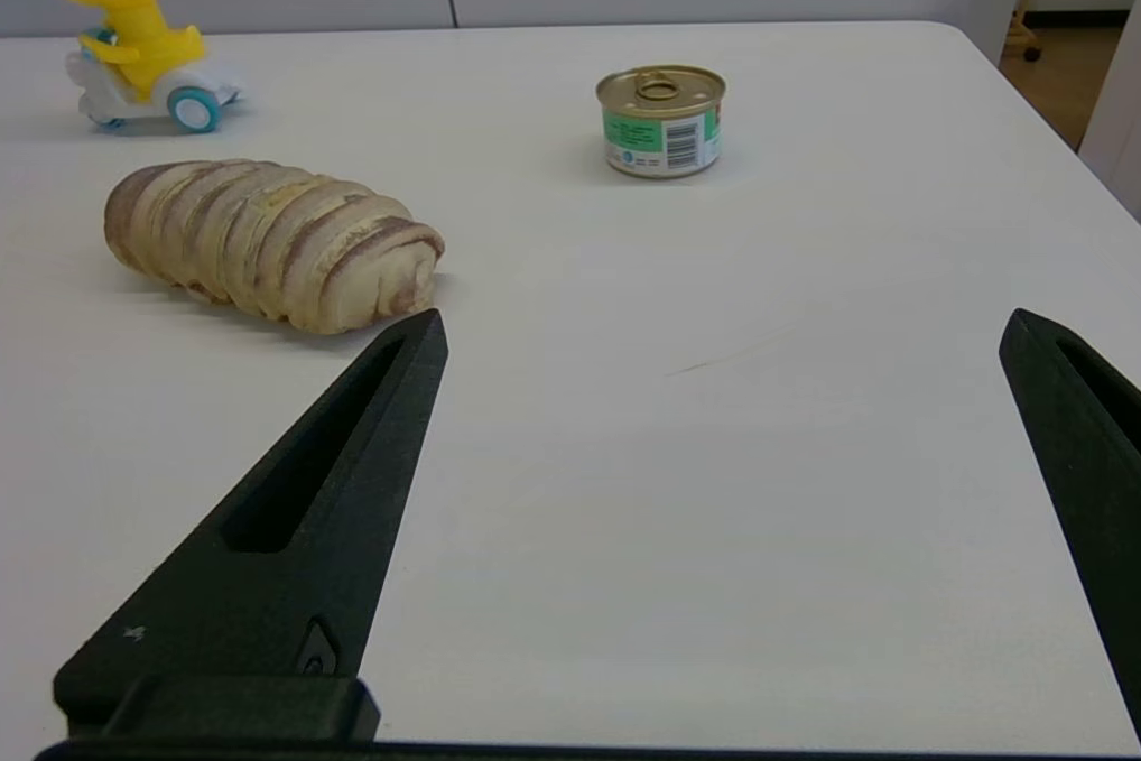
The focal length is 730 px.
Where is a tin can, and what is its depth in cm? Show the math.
Position in the image: (659, 120)
Edge pixels: (602, 121), (721, 121)
Apparent size = 721 - 602 = 119 px
Actual size ≈ 6.3 cm
Distance = focal length · actual size / apparent size = 730 · 6.3 / 119 = 38.6 cm
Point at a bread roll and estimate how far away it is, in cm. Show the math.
Position in the image: (272, 241)
Edge pixels: (107, 200), (433, 283)
Apparent size = √((433 - 107)² + (283 - 200)²) = 336 px
Actual size ≈ 14.9 cm
Distance = focal length · actual size / apparent size = 730 · 14.9 / 336 = 32.4 cm
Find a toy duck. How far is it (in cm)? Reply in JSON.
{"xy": [131, 46], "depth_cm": 42.2}
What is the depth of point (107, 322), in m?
0.337
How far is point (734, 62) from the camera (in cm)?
51.9
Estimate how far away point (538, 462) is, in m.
0.279
